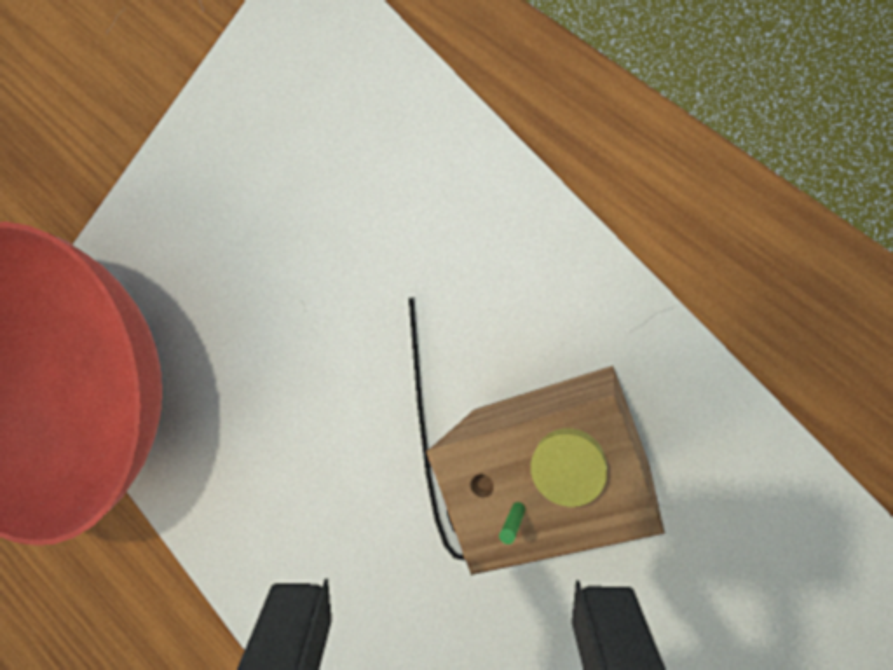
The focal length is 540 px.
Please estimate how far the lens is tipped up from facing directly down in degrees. approximately 18°
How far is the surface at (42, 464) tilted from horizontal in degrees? approximately 42°
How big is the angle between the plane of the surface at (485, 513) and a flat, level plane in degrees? approximately 0°
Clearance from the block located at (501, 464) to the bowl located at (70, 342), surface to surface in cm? approximately 16 cm
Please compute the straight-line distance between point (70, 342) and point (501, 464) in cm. approximately 31 cm
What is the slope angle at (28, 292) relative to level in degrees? approximately 40°
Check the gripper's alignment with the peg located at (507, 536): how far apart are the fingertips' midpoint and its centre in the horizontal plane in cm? approximately 1 cm
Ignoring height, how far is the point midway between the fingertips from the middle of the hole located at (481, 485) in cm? approximately 1 cm
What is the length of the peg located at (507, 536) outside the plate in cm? approximately 2 cm
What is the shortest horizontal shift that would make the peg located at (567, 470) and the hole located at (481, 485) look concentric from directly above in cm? approximately 3 cm
